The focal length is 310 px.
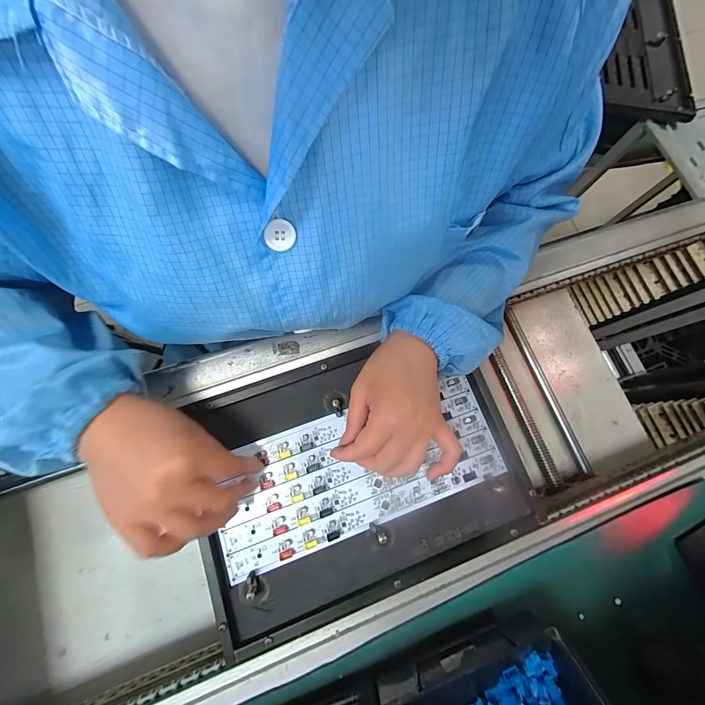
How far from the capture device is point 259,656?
282mm

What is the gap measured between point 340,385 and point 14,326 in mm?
282

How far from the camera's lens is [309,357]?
1.137 ft

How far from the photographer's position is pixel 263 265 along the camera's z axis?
0.21 metres

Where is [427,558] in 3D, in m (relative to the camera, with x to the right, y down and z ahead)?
(0.075, 0.207, 0.313)

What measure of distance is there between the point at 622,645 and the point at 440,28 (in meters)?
0.51

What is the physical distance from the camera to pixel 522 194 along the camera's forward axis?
294mm

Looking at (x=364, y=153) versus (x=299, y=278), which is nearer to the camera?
(x=364, y=153)

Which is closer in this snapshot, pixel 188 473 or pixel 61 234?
pixel 61 234

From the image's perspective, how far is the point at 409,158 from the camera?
0.605 feet

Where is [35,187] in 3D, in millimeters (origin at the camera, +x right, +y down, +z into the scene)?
(-182, -95, 179)

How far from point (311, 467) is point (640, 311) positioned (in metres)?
0.71

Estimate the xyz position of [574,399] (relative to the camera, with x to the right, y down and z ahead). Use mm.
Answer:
(335, 71, 470)

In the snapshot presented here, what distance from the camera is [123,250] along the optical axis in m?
0.20

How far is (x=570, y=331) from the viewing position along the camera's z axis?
49.5 centimetres

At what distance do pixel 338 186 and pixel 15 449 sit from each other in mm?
301

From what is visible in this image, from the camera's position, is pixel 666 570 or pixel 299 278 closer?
pixel 299 278

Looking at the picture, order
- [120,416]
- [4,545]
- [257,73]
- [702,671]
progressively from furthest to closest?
[4,545] → [702,671] → [120,416] → [257,73]

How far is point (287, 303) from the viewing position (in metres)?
0.23

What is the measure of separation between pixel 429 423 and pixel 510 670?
203mm

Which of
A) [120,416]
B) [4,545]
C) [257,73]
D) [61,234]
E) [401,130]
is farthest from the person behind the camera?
[4,545]

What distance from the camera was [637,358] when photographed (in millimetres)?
1012

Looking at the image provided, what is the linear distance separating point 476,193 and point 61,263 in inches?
11.67
